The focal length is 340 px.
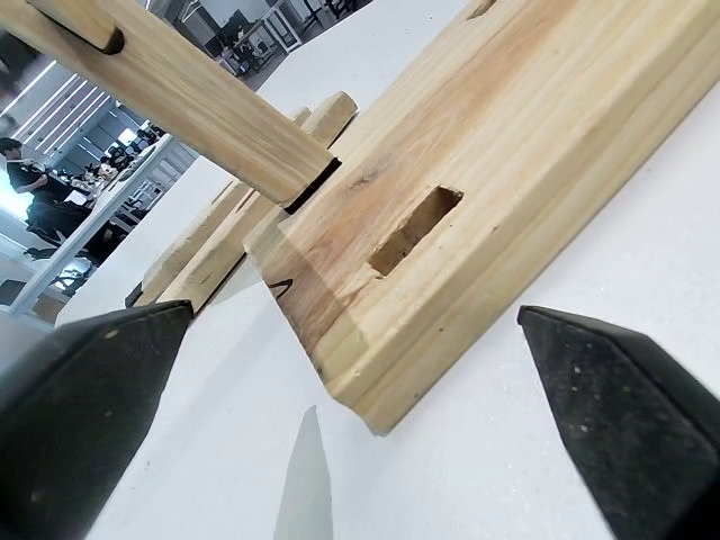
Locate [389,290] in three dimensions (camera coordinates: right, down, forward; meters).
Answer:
(0.009, 0.000, 0.100)

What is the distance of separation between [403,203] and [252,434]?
10.5 cm

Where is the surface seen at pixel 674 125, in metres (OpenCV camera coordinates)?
(0.093, -0.048, 0.099)

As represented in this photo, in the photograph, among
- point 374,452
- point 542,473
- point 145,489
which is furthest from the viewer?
point 145,489

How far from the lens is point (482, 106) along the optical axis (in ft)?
0.41

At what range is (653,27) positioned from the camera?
96mm

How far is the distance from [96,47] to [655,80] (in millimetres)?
192

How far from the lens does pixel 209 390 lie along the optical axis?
0.555ft

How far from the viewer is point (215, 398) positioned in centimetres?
16.2

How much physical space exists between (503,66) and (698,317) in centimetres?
11.1

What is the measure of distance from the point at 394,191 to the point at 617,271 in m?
0.07

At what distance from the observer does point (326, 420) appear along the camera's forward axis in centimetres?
11.5

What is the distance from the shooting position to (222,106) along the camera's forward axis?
0.15 metres

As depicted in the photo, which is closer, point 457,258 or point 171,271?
point 457,258

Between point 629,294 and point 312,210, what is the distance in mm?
128

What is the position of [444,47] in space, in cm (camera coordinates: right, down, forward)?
(4.6, -13.1, 18.5)

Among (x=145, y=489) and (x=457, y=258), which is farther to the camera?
(x=145, y=489)

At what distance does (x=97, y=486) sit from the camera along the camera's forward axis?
62mm

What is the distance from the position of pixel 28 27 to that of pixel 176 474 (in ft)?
0.62

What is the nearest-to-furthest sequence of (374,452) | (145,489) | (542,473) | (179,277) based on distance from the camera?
(542,473) < (374,452) < (145,489) < (179,277)

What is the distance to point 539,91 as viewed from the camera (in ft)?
0.36

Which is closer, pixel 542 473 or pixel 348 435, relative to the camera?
pixel 542 473

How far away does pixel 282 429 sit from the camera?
125 millimetres
